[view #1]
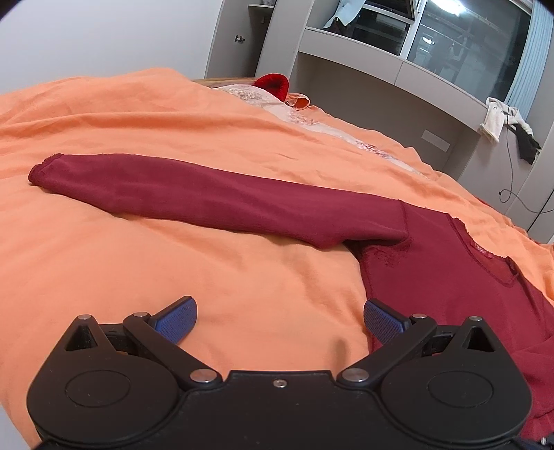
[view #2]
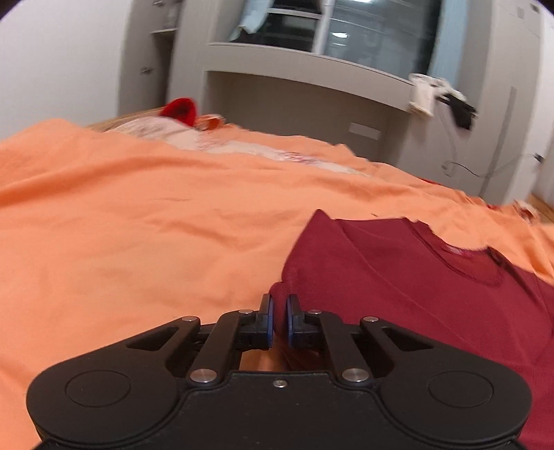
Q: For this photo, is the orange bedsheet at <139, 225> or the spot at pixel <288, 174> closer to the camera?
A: the orange bedsheet at <139, 225>
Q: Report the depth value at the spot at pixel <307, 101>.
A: about 73.7 inches
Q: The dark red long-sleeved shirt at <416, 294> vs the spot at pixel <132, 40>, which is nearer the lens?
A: the dark red long-sleeved shirt at <416, 294>
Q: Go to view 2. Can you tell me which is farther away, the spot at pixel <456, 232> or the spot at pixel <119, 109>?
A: the spot at pixel <119, 109>
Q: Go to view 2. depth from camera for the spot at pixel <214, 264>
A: about 8.6 inches
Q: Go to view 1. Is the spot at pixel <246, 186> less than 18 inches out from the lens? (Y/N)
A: Y
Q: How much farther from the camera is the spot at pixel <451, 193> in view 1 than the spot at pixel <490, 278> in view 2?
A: 9.0 inches
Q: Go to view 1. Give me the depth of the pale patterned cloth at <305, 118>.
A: about 32.0 inches
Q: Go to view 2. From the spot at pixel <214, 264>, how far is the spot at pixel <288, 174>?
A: about 8.4 inches
